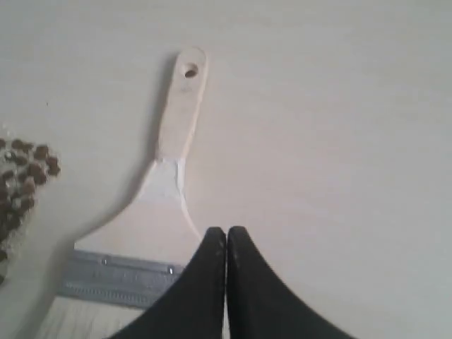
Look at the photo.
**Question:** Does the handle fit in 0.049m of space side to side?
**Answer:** yes

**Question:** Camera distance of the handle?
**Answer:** Depth: 0.261m.

